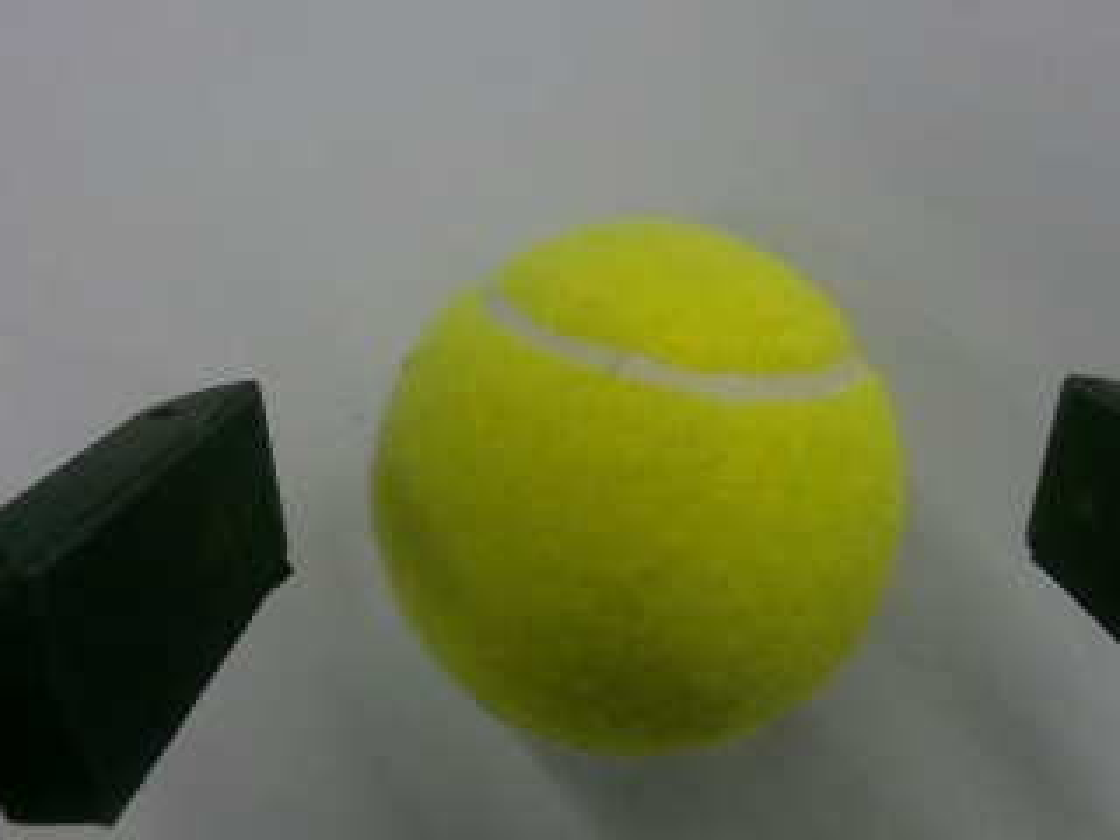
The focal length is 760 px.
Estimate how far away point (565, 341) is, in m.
0.076
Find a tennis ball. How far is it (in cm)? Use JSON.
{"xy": [638, 481], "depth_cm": 7.1}
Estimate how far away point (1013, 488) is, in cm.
12.9
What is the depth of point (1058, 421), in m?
0.086
